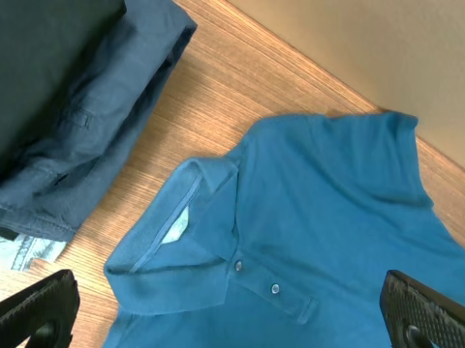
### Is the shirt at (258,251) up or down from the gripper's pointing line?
Down.

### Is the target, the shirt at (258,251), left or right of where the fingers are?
Right.

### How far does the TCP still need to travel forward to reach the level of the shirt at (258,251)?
24 cm.

